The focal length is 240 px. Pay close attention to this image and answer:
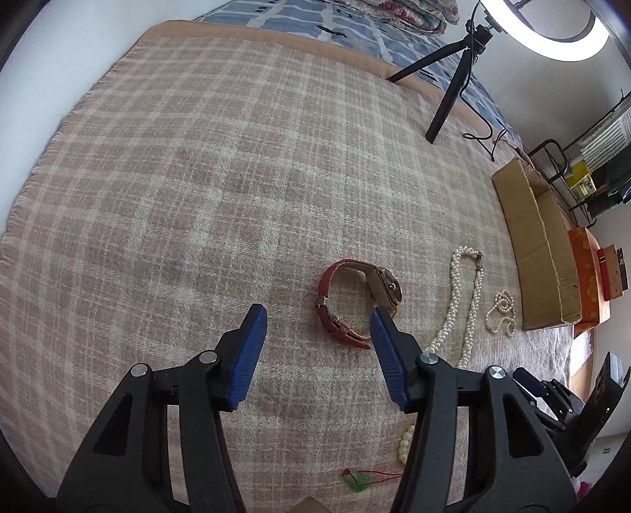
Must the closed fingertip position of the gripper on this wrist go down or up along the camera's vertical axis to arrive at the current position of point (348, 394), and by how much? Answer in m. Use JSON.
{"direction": "down", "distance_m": 0.067}

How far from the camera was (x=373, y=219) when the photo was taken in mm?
200

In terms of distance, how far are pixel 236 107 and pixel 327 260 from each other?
0.17m

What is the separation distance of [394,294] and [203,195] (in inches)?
6.11

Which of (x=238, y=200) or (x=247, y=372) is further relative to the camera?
(x=238, y=200)

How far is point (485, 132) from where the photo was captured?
1.251 ft

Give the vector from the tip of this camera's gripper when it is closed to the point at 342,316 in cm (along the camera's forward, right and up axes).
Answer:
(3.5, 1.8, -1.2)

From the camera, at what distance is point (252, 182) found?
0.18 metres

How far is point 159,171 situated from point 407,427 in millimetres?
288

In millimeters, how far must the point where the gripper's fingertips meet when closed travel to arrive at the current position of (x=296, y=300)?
32

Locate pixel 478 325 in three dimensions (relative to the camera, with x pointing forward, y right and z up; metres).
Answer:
(0.199, 0.165, -0.078)

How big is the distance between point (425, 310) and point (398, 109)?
0.871ft

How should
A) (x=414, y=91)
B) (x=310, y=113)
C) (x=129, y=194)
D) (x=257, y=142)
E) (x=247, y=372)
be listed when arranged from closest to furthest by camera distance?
(x=247, y=372) < (x=129, y=194) < (x=257, y=142) < (x=310, y=113) < (x=414, y=91)

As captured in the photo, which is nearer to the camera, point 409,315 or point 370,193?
point 409,315

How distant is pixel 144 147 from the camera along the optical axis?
15.8 centimetres

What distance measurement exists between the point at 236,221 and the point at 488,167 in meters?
0.40

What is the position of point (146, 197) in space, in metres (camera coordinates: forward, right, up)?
(0.147, -0.128, 0.039)

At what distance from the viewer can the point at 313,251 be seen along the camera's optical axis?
17.5 centimetres

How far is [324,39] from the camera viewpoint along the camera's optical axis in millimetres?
345

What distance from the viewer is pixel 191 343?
129 millimetres

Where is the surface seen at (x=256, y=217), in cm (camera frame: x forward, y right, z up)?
(17.0, -4.3, 2.3)

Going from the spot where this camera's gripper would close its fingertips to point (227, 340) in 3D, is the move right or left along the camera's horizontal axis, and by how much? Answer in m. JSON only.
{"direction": "left", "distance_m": 0.035}

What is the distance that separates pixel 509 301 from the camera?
0.23 meters

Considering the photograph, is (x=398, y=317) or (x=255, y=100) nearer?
(x=398, y=317)

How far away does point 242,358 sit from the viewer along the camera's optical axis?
8.0cm

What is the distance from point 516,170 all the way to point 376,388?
1.140 feet

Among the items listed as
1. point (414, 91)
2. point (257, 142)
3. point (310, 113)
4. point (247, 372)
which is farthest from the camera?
point (414, 91)
